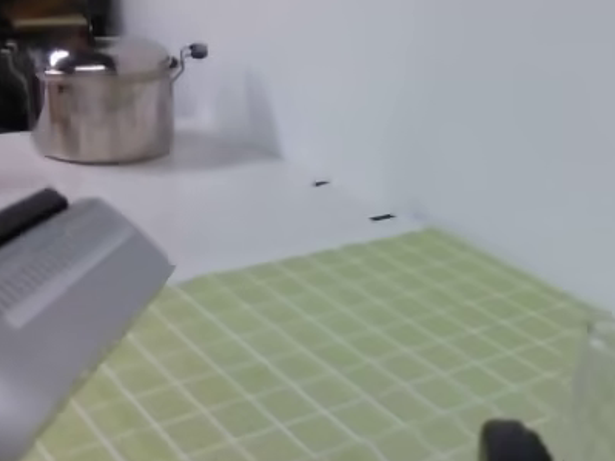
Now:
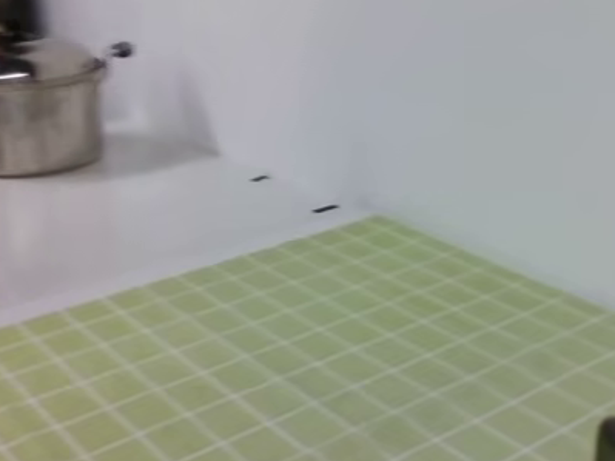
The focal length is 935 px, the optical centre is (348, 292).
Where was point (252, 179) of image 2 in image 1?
[312, 184]
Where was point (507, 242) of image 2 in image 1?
[558, 263]
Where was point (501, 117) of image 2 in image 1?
[563, 143]
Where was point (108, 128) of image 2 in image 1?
[178, 125]
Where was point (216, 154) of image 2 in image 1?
[279, 158]
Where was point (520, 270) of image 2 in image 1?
[568, 291]
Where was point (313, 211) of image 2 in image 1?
[370, 219]
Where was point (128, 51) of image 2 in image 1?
[203, 53]
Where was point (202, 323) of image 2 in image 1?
[264, 314]
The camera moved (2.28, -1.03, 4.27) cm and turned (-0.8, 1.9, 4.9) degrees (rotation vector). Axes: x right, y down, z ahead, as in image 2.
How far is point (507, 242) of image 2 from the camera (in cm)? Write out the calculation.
Match in image 1: (558, 263)
Lens distortion: small
With the camera's turn undone = (558, 263) rotated by (0.8, -1.9, -4.9) degrees = (522, 234)
Shift in x = 522 − 507 = 15 px
Pixels from centre = 522 − 348 = 174 px
Depth = (focal length × move right − pixels from centre × move ahead) / shift = (935 × 2.28 − 174 × 4.27) / 15 = (2131.8 − 742.98) / 15 = 1388.82 / 15 = 92.6 cm
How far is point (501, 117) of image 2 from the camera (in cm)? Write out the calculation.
Match in image 1: (563, 143)
Lens distortion: small
With the camera's turn undone = (563, 143) rotated by (0.8, -1.9, -4.9) degrees = (517, 114)
Shift in x = 517 − 501 = 16 px
Pixels from centre = 517 − 348 = 169 px
Depth = (focal length × move right − pixels from centre × move ahead) / shift = (935 × 2.28 − 169 × 4.27) / 16 = (2131.8 − 721.63) / 16 = 1410.17 / 16 = 88.1 cm
